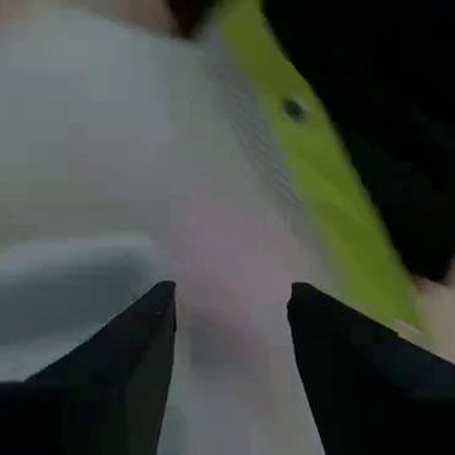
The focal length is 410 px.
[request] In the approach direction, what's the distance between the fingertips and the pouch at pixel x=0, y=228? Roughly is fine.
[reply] Still 9 cm.
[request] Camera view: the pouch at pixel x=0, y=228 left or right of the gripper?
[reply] Left for the pouch at pixel x=0, y=228.
